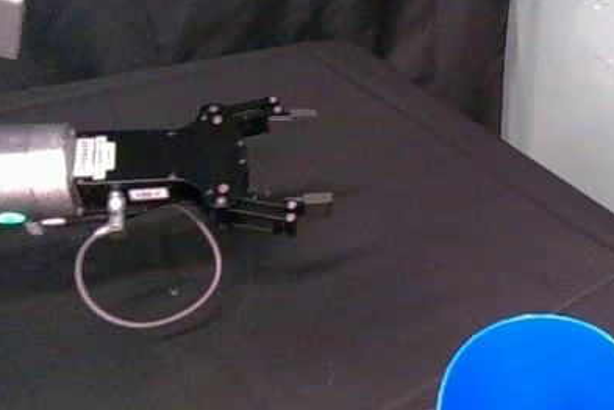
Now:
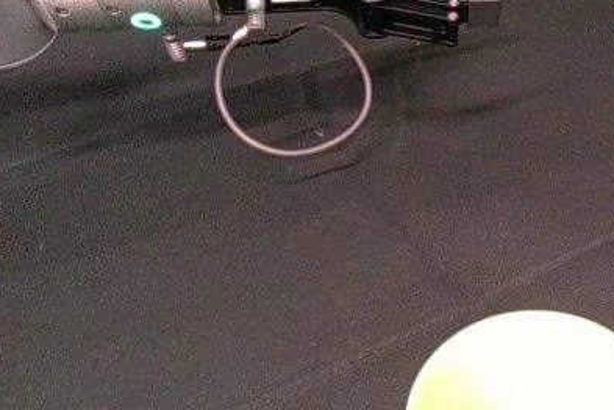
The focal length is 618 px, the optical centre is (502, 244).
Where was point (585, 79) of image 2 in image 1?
[412, 235]
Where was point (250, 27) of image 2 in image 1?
[111, 228]
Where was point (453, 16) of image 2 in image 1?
[291, 217]
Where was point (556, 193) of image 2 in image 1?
[379, 349]
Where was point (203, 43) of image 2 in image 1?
[63, 220]
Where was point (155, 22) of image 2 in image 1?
[19, 218]
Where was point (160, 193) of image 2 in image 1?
[12, 356]
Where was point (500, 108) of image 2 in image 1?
[338, 265]
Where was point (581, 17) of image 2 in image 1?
[414, 170]
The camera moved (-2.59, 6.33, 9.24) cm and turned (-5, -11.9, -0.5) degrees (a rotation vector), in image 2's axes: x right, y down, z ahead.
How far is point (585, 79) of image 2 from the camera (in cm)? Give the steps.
Same point in image 1: (412, 235)
Lens distortion: small
With the camera's turn undone = (412, 235) rotated by (5, 11.9, 0.5) degrees = (541, 181)
Disparity in y = 181 - 79 = 102 px
Pixels from centre = 181 - 244 = -63 px
Depth = (focal length * move down - pixels from centre * move ahead) / disparity = (618 * 6.33 - (-63) * 9.24) / 102 = (3911.94 - (-582.12)) / 102 = 4494.06 / 102 = 44.1 cm
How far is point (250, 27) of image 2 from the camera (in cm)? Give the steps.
Same point in image 1: (111, 228)
Lens distortion: small
With the camera's turn undone = (111, 228) rotated by (5, 11.9, 0.5) degrees = (271, 175)
Disparity in y = 175 - 27 = 148 px
Pixels from centre = 175 - 244 = -69 px
Depth = (focal length * move down - pixels from centre * move ahead) / disparity = (618 * 6.33 - (-69) * 9.24) / 148 = (3911.94 - (-637.56)) / 148 = 4549.5 / 148 = 30.7 cm
